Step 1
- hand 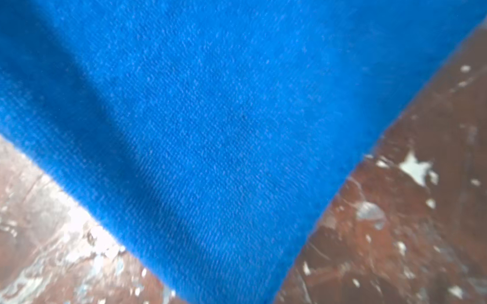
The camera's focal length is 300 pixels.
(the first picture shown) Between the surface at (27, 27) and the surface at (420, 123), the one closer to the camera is the surface at (27, 27).
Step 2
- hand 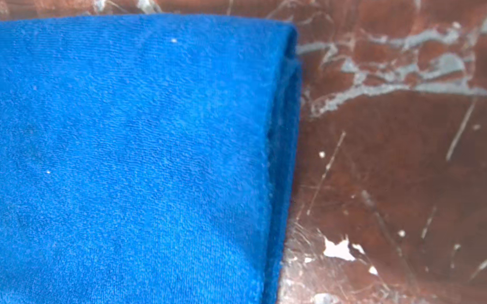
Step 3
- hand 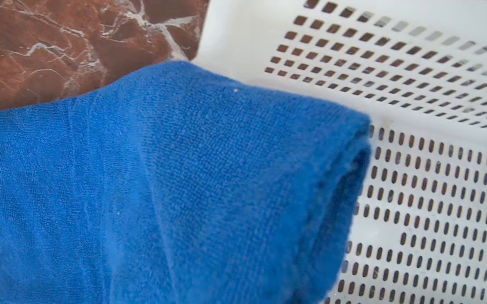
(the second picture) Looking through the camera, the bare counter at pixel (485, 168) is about 11 centimetres away.
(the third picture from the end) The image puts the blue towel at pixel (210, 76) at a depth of 10 centimetres.
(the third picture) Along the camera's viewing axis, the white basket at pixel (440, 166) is 28 centimetres out.
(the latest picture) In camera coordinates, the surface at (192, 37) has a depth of 24 centimetres.
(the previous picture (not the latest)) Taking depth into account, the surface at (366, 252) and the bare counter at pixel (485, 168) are 5 centimetres apart.
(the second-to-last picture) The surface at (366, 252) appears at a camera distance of 12 centimetres.
